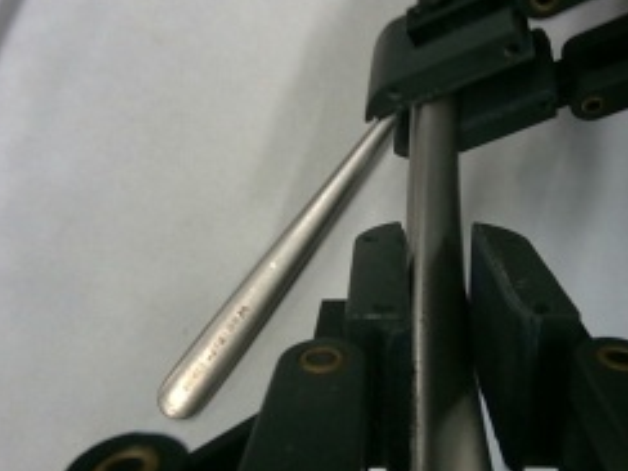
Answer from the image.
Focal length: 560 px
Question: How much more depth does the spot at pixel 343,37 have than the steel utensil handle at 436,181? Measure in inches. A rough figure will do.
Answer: around 4 inches

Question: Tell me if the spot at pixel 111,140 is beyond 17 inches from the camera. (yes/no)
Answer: no

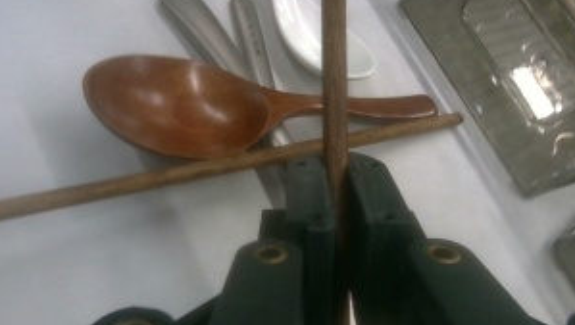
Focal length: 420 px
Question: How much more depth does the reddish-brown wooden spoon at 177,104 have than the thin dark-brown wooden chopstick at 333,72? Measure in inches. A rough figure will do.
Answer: around 2 inches

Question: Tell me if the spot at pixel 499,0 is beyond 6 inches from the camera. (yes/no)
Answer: yes

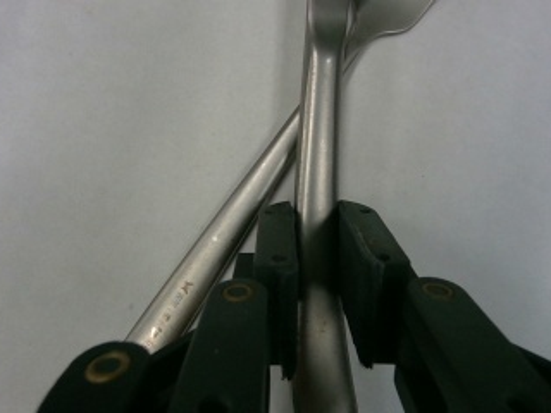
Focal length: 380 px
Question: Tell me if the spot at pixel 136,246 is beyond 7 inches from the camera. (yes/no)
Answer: no

